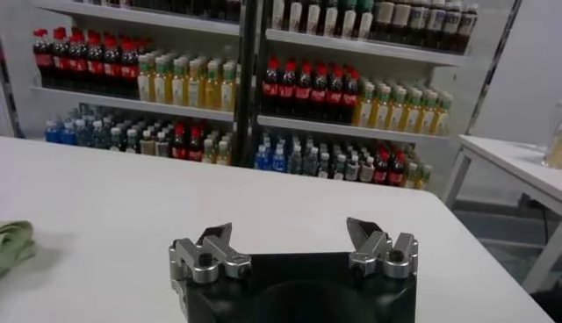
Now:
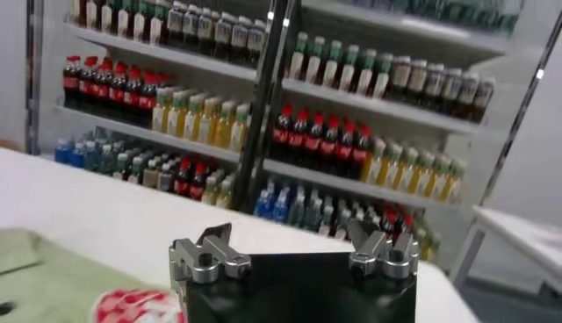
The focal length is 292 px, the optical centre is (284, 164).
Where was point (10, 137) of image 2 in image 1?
out of view
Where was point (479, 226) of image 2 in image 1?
[466, 154]
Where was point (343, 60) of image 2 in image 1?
[325, 3]
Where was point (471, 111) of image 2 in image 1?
[455, 42]
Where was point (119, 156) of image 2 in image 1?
[112, 131]
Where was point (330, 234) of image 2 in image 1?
[329, 177]
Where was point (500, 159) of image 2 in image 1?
[484, 86]
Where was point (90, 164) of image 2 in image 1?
[83, 142]
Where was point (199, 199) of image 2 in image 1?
[199, 161]
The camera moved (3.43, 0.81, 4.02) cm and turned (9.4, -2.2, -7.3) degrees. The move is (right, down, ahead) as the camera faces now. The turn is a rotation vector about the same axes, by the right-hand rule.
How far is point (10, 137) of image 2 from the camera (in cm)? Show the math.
Same point in image 1: out of view, so can't triangulate
Depth ≈ 204.6 cm
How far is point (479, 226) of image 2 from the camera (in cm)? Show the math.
Same point in image 1: (466, 154)
Lens distortion: small
Without the rotation = (466, 154) rotated by (-9.4, 2.2, 7.3) degrees = (481, 227)
Parallax in x = 481 − 479 = 2 px, too small to triangulate
Depth ≈ 107.8 cm
